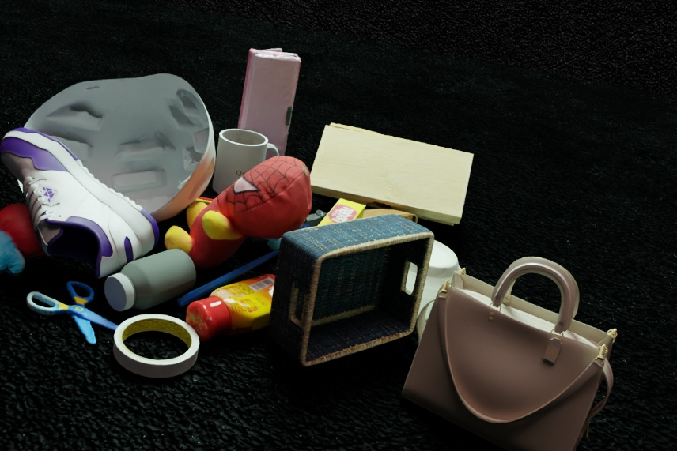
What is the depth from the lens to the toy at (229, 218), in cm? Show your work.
Opposite edges: (168, 249), (306, 166)
Actual span parallel to the image plane ~ 21.4 cm
Span in the image = sqrt((306 - 168)**2 + (249 - 166)**2) = 161 px
Focal length ~ 730 px
Depth = focal length * actual span / span in the image = 730 * 21.4 / 161 = 97.0 cm
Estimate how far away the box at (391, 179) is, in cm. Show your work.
Opposite edges: (314, 156), (466, 190)
Actual span parallel to the image plane ~ 26.2 cm
Span in the image = sqrt((466 - 314)**2 + (190 - 156)**2) = 156 px
Depth = focal length * actual span / span in the image = 730 * 26.2 / 156 = 122.6 cm
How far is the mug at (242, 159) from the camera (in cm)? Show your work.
Opposite edges: (215, 154), (279, 154)
Actual span parallel to the image plane ~ 11.0 cm
Span in the image = 279 - 215 = 64 px
Depth = focal length * actual span / span in the image = 730 * 11.0 / 64 = 125.5 cm
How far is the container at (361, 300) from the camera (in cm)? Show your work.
Opposite edges: (274, 283), (425, 283)
Actual span parallel to the image plane ~ 17.9 cm
Span in the image = 425 - 274 = 151 px
Depth = focal length * actual span / span in the image = 730 * 17.9 / 151 = 86.5 cm
